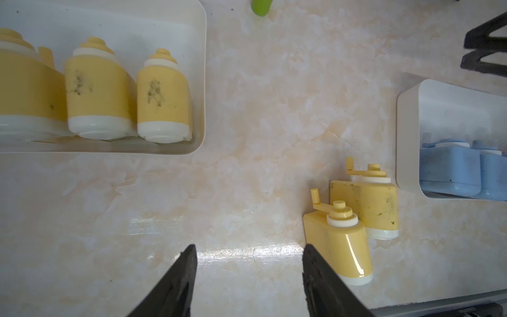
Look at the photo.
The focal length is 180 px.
the green cylinder located at (259,10) offset from gripper (L/R) - Right by 13 millimetres
the green cylinder located at (259,10) z distance from camera - 271 millimetres
the green cylinder located at (259,10) vertical alignment error from the gripper axis, hand camera - Up by 149 millimetres
